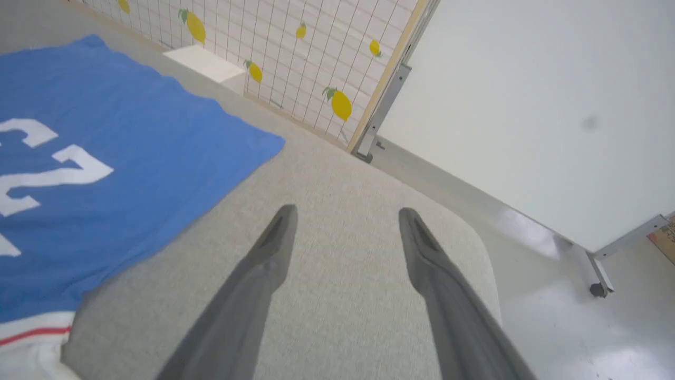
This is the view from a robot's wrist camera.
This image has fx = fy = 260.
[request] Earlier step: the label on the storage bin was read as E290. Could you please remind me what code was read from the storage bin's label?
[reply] The code read from the storage bin's label was E290.
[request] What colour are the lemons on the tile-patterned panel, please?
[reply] The lemons are yellow.
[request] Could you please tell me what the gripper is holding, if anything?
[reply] The gripper isn't holding anything; its two fingers are open and empty.
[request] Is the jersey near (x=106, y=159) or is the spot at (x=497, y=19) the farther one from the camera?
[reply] Between the jersey near (x=106, y=159) and the spot at (x=497, y=19), the object deeper in the scene is the spot at (x=497, y=19).
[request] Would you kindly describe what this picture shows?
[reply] Two open gripper fingers are over a speckled grey surface with a blue cloth bearing white lettering on the left, a lemon-patterned grid panel behind it, and a large white board on wheels to the right.
